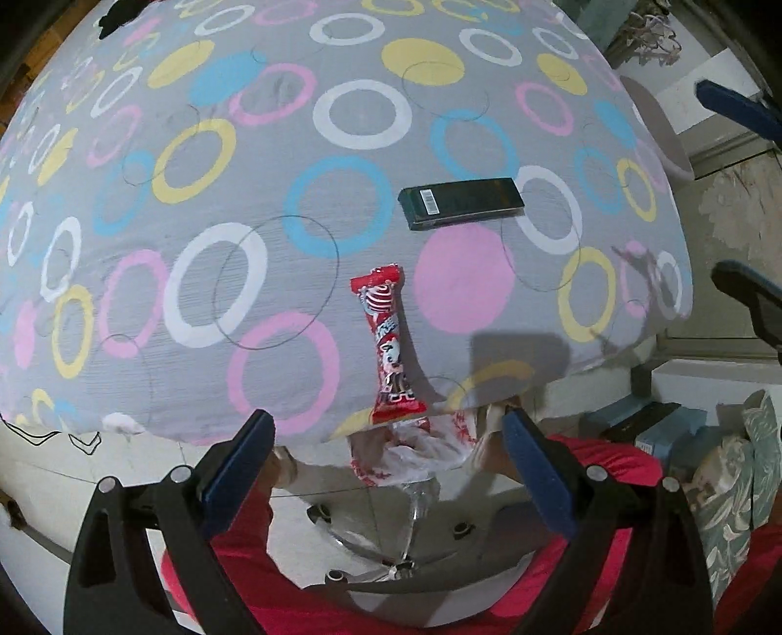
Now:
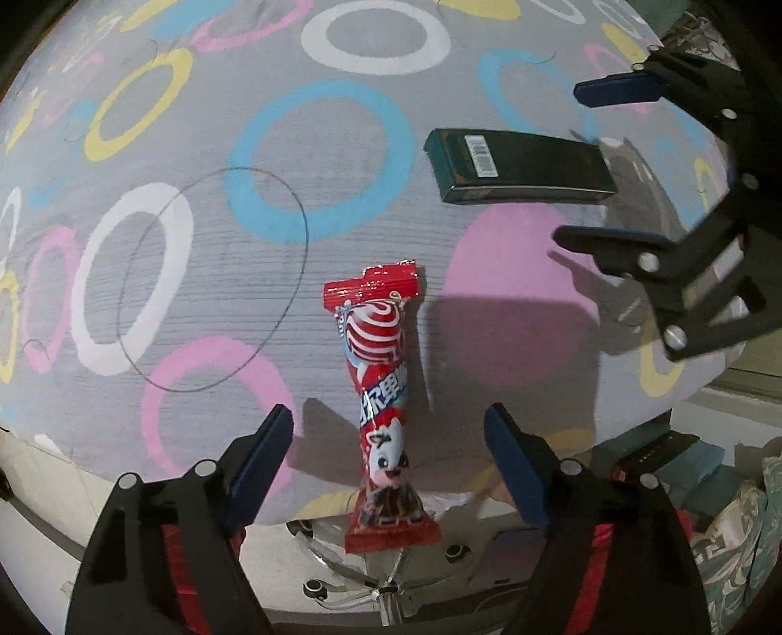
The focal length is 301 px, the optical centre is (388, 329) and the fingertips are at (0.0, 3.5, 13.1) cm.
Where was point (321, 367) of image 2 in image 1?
[352, 323]
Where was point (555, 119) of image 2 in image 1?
[485, 160]
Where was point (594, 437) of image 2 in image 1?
[535, 371]
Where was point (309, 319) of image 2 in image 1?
[344, 298]
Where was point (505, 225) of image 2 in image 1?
[449, 238]
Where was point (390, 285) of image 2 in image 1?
[385, 277]
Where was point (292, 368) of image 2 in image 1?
[335, 325]
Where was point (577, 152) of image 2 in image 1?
[494, 186]
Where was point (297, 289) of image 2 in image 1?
[335, 282]
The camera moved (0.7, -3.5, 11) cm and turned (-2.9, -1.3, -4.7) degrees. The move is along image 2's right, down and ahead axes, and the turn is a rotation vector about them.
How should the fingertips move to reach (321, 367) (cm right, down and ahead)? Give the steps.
In image 1: (352, 323)
Lens distortion: small
Without the rotation = (352, 323) rotated by (2.9, 1.3, 4.7) degrees = (360, 305)
Parallax in y = 305 - 367 = -62 px
Pixels from centre = 305 - 329 = -24 px
Depth = (focal length × move down - pixels from centre × move ahead) / parallax = (301 × (-3.5) - (-24) × 11) / (-62) = (-1053.5 - (-264)) / (-62) = -789.5 / (-62) = 12.7 cm
Right of the camera = (x - centre x) × depth / focal length = (321 - 388) × 12.7 / 301 = -2.8 cm
Down from the camera = (y - centre y) × depth / focal length = (367 - 329) × 12.7 / 301 = 1.6 cm
From the fingertips = (right, down, depth) - fingertips = (-2.8, 1.6, 12.7) - (0.0, 3.5, 13.1) = (-2.8, -1.9, -0.4) cm
Would closing now pinch that exact spot? no
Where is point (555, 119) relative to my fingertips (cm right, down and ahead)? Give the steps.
In image 1: (485, 160)
Lens distortion: too large to triangulate
Depth by eye ≈ 14.3 cm
Right of the camera ≈ 11.4 cm
Down from the camera ≈ -14.2 cm
From the fingertips = (right, down, depth) - fingertips = (11.4, -14.2, 14.3) - (0.0, 3.5, 13.1) = (11.4, -17.7, 1.2) cm
Would closing now pinch that exact spot? no
